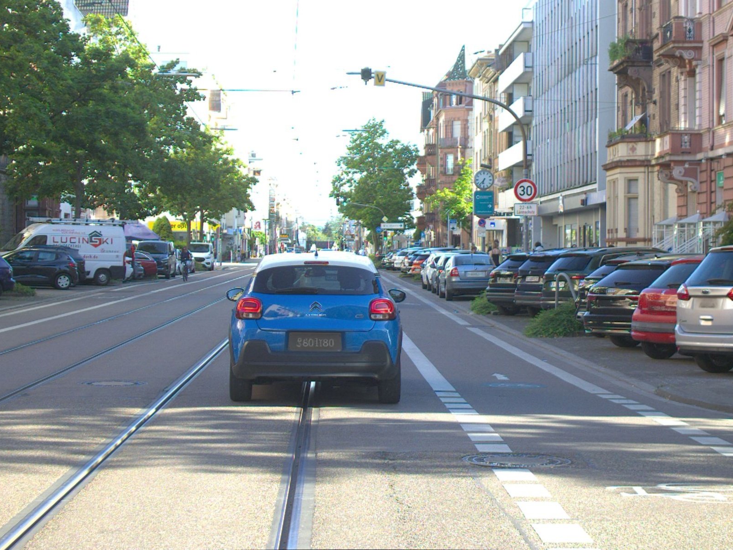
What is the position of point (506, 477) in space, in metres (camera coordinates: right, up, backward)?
(0.94, -1.35, -10.54)

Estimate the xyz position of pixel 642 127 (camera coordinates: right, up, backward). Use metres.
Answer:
(11.23, 5.94, -63.83)

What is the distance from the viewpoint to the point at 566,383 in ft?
61.9

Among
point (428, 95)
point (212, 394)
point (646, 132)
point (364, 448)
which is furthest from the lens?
point (646, 132)

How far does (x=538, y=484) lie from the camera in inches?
404

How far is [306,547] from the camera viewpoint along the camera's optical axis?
8126mm

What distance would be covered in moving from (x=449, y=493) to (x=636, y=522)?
1424 mm

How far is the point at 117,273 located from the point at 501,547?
56.1 metres

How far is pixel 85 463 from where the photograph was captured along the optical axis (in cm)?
1115

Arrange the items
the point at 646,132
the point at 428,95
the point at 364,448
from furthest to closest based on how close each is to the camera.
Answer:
1. the point at 646,132
2. the point at 428,95
3. the point at 364,448

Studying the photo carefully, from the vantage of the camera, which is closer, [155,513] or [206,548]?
[206,548]

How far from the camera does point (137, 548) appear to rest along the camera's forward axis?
7.98 meters

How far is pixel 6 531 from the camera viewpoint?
8.56 meters

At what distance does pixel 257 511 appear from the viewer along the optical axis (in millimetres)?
9183

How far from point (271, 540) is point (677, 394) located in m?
9.33

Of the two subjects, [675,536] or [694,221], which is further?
[694,221]

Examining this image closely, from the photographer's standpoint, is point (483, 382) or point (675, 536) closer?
point (675, 536)

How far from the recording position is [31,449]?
38.9ft

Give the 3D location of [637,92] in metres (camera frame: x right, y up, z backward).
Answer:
(11.59, 7.76, -67.29)

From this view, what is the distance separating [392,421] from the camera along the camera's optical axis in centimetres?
1385

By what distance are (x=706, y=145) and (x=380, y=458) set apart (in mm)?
42939

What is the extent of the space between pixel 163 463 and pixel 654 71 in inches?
2067

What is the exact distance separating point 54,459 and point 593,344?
16.7 meters
